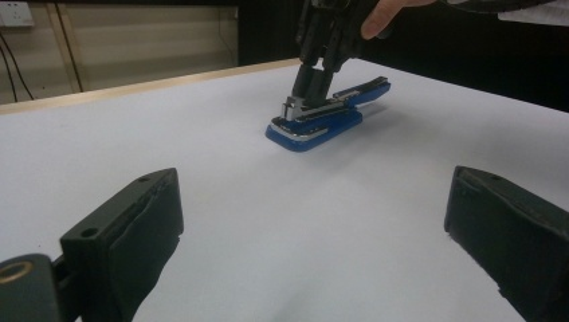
The front-to-back separation from the spot at pixel <322, 236> back to the spot at pixel <187, 108> is 16.1cm.
Ranking the spot at pixel <116, 270> and the stapler at <322, 117> by depth, the farther comes out as the stapler at <322, 117>.
The camera sees the spot at pixel <15, 183> at a depth of 22.7cm.
By my estimate, the spot at pixel <39, 224> is 19.5cm from the camera.
